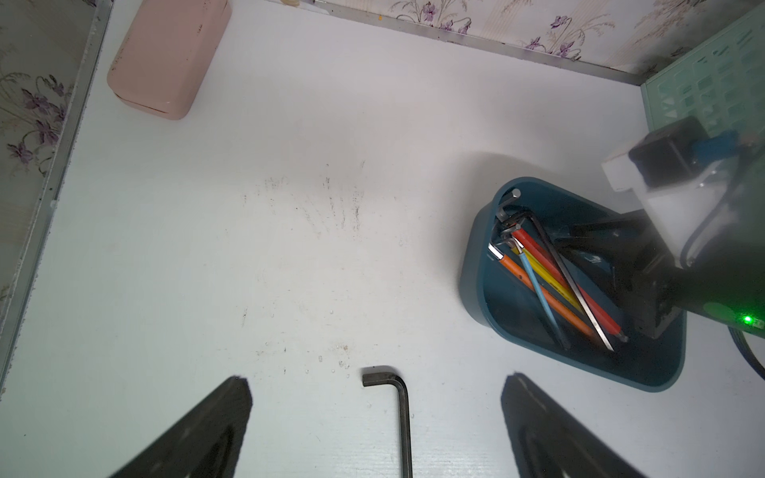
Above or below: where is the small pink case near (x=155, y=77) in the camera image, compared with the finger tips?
above
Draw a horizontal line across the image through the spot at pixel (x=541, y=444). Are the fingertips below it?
no
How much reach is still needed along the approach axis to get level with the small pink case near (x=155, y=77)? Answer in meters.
0.255
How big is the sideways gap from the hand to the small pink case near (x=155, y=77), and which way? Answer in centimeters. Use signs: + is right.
-23.0
